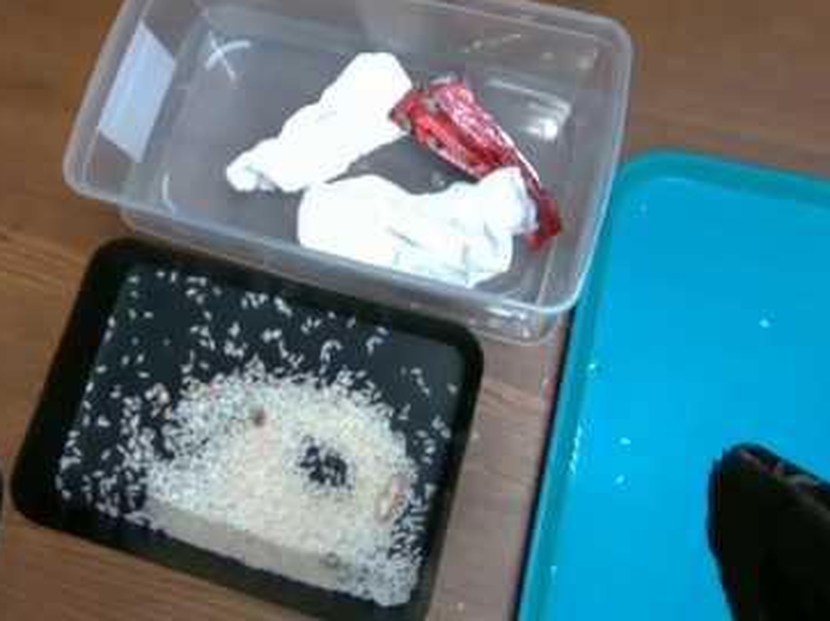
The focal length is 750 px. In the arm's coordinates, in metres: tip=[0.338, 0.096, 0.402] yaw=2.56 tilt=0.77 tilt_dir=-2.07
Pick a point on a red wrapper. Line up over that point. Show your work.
Red wrapper: at (439, 115)
Where the gripper would land: (405, 452)
Offset right in the picture ≈ 0.025 m
Offset up in the picture ≈ 0.219 m
Picture right, in the arm's axes = (cos(yaw), sin(yaw)) = (cos(2.56), sin(2.56)) = (-0.836, 0.549)
Picture up, in the arm's axes = (-sin(yaw), cos(yaw)) = (-0.549, -0.836)
Move = offset right × picture right + offset up × picture up = 0.025 × (-0.836, 0.549) + 0.219 × (-0.549, -0.836) = (-0.141, -0.169) m
Target = tip + move = (0.338, 0.096) + (-0.141, -0.169) = (0.197, -0.073) m
Distance to move = √((-0.141)² + (-0.169)²) = 0.220 m
Already lined up (within 0.02 m)? 0.220 ≥ 0.02, so no
